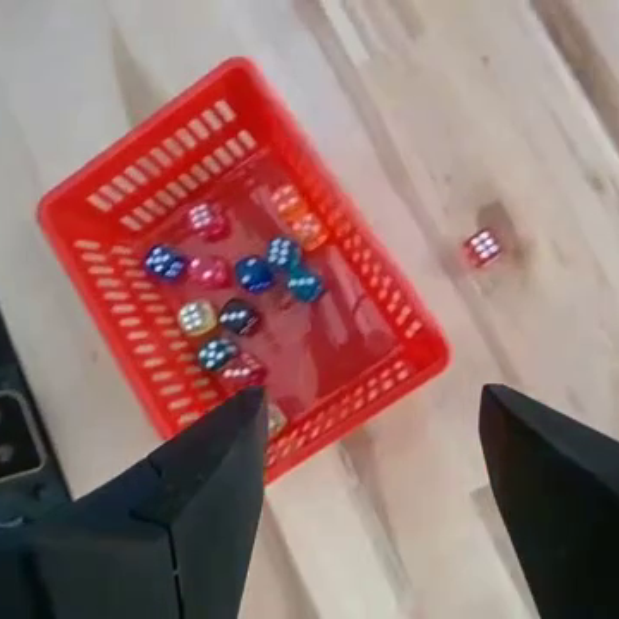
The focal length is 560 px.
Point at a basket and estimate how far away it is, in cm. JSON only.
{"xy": [349, 349], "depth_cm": 26.7}
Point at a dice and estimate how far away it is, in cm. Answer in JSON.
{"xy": [239, 318], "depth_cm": 26.5}
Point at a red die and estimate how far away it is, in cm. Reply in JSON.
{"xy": [208, 222], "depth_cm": 27.0}
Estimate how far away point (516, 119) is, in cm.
26.7
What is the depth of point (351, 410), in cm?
22.4
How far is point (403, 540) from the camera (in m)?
0.259
